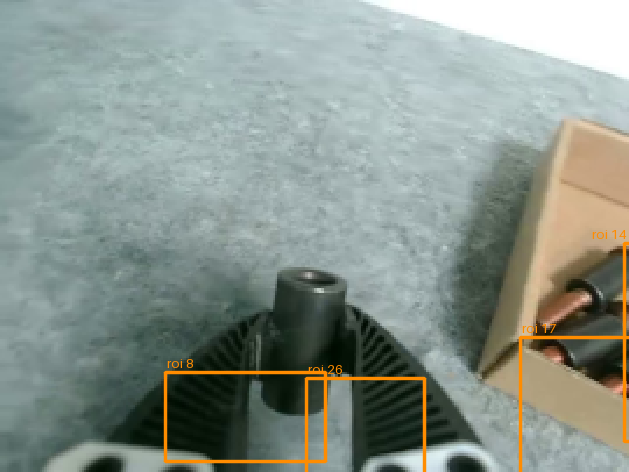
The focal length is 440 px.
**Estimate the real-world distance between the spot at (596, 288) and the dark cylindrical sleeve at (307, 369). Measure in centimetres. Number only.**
15.6

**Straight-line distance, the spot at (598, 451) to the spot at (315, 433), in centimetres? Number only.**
11.3

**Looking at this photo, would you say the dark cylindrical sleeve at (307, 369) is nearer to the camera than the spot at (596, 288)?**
Yes

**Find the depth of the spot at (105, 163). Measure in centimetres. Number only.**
23.7

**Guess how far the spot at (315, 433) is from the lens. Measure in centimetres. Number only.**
16.7

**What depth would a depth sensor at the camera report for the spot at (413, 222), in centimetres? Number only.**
23.8

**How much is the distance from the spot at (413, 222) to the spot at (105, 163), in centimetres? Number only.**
16.7

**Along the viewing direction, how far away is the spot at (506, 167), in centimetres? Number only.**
27.6

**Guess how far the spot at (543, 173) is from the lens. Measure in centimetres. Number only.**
23.6

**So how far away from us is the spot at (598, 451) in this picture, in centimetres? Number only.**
17.6

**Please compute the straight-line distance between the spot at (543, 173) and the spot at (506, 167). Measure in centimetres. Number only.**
4.1

